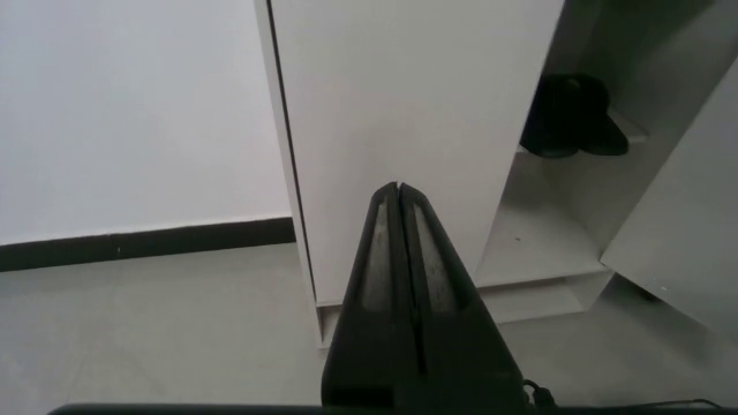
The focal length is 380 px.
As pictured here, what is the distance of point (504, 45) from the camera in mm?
319

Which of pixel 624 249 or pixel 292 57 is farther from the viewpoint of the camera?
pixel 624 249

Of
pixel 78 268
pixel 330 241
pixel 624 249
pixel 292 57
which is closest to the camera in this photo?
pixel 292 57

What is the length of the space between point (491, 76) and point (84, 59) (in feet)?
1.82

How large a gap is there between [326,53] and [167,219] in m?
0.58

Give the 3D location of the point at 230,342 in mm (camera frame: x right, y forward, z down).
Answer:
(-239, 651, 227)

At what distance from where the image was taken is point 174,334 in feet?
2.17

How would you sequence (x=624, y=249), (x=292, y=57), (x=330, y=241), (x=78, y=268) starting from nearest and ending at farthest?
(x=292, y=57), (x=330, y=241), (x=624, y=249), (x=78, y=268)

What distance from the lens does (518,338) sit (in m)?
0.66

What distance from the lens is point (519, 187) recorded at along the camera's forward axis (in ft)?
2.40

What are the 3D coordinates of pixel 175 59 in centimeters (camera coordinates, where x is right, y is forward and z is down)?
(-28.0, 54.5, -22.2)

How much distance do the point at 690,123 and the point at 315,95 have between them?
455 millimetres

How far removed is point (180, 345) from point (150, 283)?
159mm

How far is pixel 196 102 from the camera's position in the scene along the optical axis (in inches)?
23.21

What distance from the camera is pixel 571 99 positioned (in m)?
0.54

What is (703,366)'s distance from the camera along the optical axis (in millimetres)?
636

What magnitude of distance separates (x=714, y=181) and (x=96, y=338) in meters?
0.95

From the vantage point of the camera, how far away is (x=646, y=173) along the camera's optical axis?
1.718 feet

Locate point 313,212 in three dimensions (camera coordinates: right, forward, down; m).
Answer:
(-0.058, 0.398, 0.001)

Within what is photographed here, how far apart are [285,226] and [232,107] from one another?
0.27 m

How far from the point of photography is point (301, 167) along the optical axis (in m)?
0.36

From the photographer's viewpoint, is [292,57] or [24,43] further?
[24,43]

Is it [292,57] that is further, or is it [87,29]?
[87,29]
